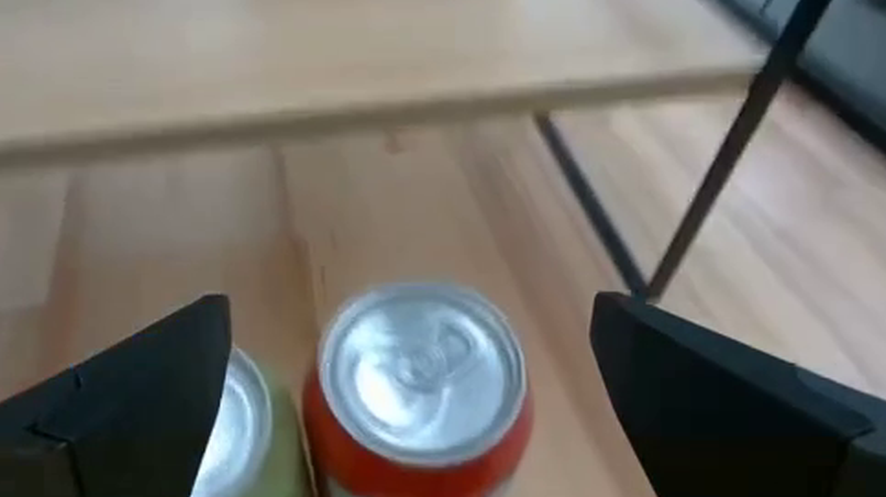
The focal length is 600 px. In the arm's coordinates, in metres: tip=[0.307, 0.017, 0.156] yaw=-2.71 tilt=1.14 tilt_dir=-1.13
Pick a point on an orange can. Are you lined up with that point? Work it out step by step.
Orange can: pixel (417, 413)
Where the gripper would land if it went straight down: (409, 437)
Offset right in the image ~ 0.002 m
Offset up in the image ~ 0.007 m
Image right, in the arm's axes = (cos(yaw), sin(yaw)) = (cos(-2.71), sin(-2.71)) = (-0.908, -0.418)
Image up, in the arm's axes = (-sin(yaw), cos(yaw)) = (0.418, -0.908)
Move = offset right * image right + offset up * image up = 0.002 * (-0.908, -0.418) + 0.007 * (0.418, -0.908) = (0.001, -0.007) m
New position = tip + move = (0.307, 0.017) + (0.001, -0.007) = (0.308, 0.010) m
Length of the move = sqrt(0.001**2 + (-0.007)**2) = 0.007 m
Lined up (within 0.02 m)? 0.007 < 0.02, so yes
